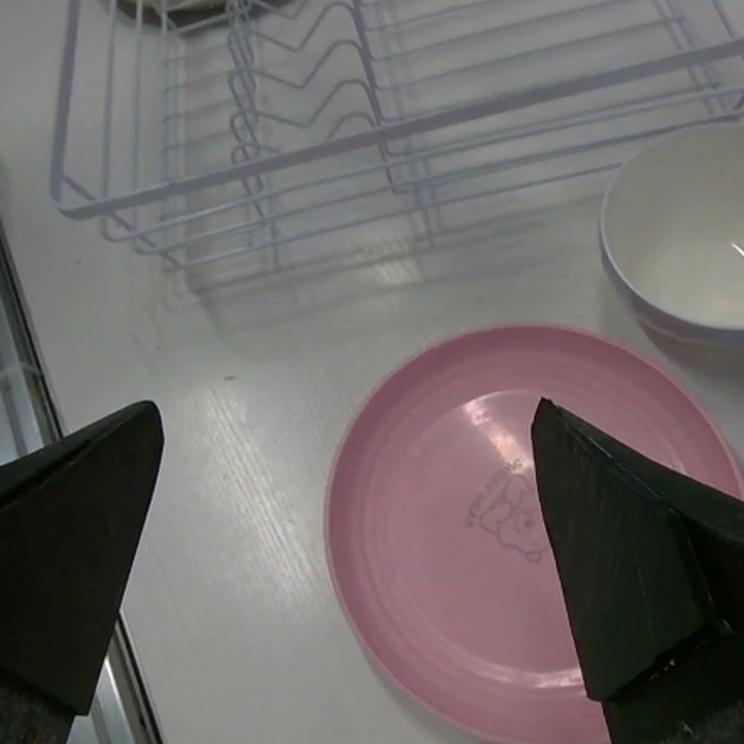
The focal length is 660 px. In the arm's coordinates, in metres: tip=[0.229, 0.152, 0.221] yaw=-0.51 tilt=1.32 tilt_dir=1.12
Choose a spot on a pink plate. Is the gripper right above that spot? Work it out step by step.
Pink plate: pixel (442, 566)
Going straight down, the gripper lands at: (444, 547)
Gap right in the picture ≈ -0.001 m
Gap up in the picture ≈ -0.010 m
Picture right, in the arm's axes = (cos(yaw), sin(yaw)) = (cos(-0.51), sin(-0.51)) = (0.873, -0.488)
Picture up, in the arm's axes = (-sin(yaw), cos(yaw)) = (0.488, 0.873)
Move = gap right · picture right + gap up · picture up = -0.001 · (0.873, -0.488) + (-0.010) · (0.488, 0.873) = (-0.006, -0.008) m
New position = tip + move = (0.229, 0.152) + (-0.006, -0.008) = (0.223, 0.144) m
Length of the move = √((-0.006)² + (-0.008)²) = 0.010 m
Lined up (within 0.02 m)? 0.010 < 0.02, so yes
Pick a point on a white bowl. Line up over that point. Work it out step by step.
White bowl: pixel (736, 230)
Going straight down, the gripper lands at: (444, 547)
Gap right in the picture ≈ 0.166 m
Gap up in the picture ≈ 0.157 m
Picture right, in the arm's axes = (cos(yaw), sin(yaw)) = (cos(-0.51), sin(-0.51)) = (0.873, -0.488)
Picture up, in the arm's axes = (-sin(yaw), cos(yaw)) = (0.488, 0.873)
Move = gap right · picture right + gap up · picture up = 0.166 · (0.873, -0.488) + 0.157 · (0.488, 0.873) = (0.222, 0.056) m
New position = tip + move = (0.229, 0.152) + (0.222, 0.056) = (0.451, 0.208) m
Length of the move = √(0.222² + 0.056²) = 0.229 m
Already lined up (within 0.02 m)? 0.229 ≥ 0.02, so no
